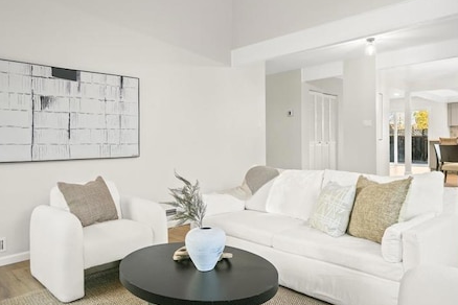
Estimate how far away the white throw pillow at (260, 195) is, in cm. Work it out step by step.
Edge pixels: (274, 177), (263, 211)
Physical span ≈ 33.7 cm
Apparent span = √((274 - 263)² + (211 - 177)²) = 36 px
Focal length ≈ 380 px
Depth = focal length × physical span / apparent span = 380 × 33.7 / 36 = 355.7 cm
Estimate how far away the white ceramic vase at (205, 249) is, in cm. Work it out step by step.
Edge pixels: (204, 226), (204, 272)
Physical span ≈ 24.1 cm
Apparent span = 272 - 226 = 46 px
Depth = focal length × physical span / apparent span = 380 × 24.1 / 46 = 199.1 cm
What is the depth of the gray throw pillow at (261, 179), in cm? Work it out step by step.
Edge pixels: (250, 192), (278, 169)
Physical span ≈ 36.7 cm
Apparent span = √((278 - 250)² + (192 - 169)²) = 36 px
Depth = focal length × physical span / apparent span = 380 × 36.7 / 36 = 387.4 cm
